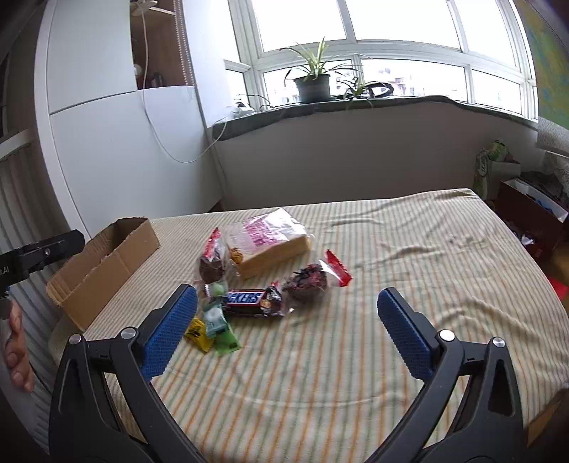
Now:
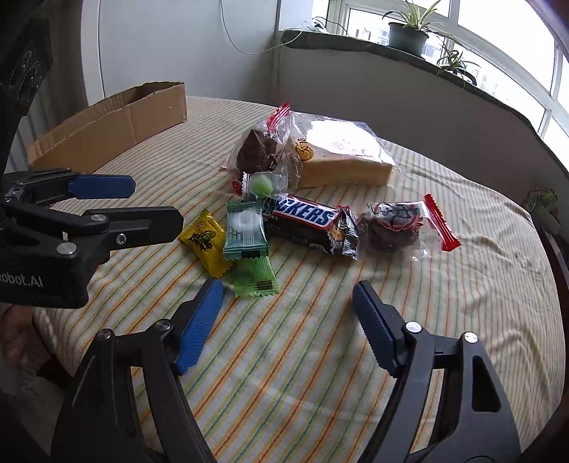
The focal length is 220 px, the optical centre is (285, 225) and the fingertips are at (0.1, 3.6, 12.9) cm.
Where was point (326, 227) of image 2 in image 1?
[258, 303]
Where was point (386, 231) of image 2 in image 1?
[297, 291]
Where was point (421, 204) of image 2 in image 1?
[320, 262]
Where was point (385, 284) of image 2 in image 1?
[307, 324]
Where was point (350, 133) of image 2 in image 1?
[271, 223]
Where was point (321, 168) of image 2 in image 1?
[252, 262]
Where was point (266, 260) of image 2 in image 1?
[230, 332]
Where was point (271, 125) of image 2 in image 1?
[209, 252]
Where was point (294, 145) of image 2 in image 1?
[230, 255]
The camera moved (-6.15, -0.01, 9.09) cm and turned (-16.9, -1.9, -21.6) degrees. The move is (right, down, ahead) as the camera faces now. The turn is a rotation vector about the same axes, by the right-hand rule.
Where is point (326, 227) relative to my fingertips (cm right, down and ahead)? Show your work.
Match in image 1: (258, 303)
Lens distortion: too large to triangulate
Estimated depth ≈ 13.4 cm
Right of the camera = (x − centre x) × depth ÷ focal length = (326 − 285) × 13.4 ÷ 220 = 2.5 cm
Down from the camera = (y − centre y) × depth ÷ focal length = (227 − 225) × 13.4 ÷ 220 = 0.1 cm
From the fingertips = (right, down, depth) − fingertips = (2.5, 0.1, 13.4) − (0.1, 3.6, 12.9) = (2.4, -3.5, 0.5) cm
Between the fingers? no
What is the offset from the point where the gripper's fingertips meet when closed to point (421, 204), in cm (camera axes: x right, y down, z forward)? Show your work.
Match in image 1: (320, 262)
Lens distortion: too large to triangulate
Estimated depth ≈ 13.7 cm
Right of the camera ≈ 9.9 cm
Down from the camera ≈ -1.5 cm
From the fingertips = (right, down, depth) − fingertips = (9.9, -1.5, 13.7) − (0.1, 3.6, 12.9) = (9.8, -5.1, 0.8) cm
Between the fingers? no
